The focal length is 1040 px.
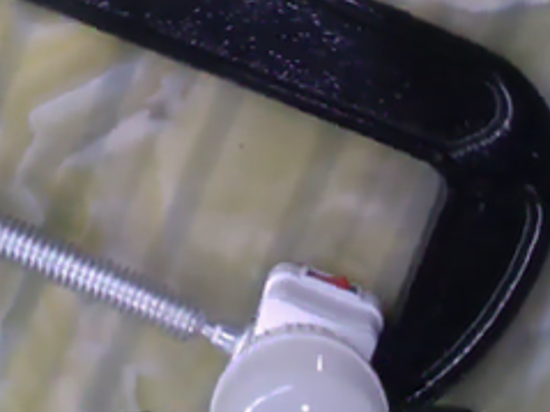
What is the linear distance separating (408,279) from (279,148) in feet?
0.214

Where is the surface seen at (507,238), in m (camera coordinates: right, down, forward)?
(0.080, 0.011, 0.356)

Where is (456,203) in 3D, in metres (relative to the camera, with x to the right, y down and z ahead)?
(0.063, -0.001, 0.356)

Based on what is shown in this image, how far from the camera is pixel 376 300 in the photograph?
0.370 meters

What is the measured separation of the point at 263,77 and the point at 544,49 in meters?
0.099

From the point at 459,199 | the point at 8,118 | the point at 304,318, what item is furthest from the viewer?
the point at 8,118

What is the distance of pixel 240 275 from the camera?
381 millimetres

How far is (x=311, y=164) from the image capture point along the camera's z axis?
37.3 cm

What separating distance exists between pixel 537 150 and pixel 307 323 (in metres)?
0.099

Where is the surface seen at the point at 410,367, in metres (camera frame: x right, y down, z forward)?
(0.047, 0.055, 0.363)

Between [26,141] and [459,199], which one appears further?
[26,141]

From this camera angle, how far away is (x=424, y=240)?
1.191ft

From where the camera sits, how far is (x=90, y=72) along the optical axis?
37.4 cm

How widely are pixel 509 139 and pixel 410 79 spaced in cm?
3.9

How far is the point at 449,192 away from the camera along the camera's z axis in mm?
354

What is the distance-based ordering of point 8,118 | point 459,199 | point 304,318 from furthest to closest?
point 8,118, point 459,199, point 304,318

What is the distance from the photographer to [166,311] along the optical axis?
0.361 metres

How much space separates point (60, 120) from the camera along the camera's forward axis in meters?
0.378

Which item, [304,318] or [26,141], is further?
[26,141]

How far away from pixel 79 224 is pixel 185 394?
0.241 ft

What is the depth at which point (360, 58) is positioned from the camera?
35.2cm

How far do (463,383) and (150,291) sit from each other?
0.386 ft
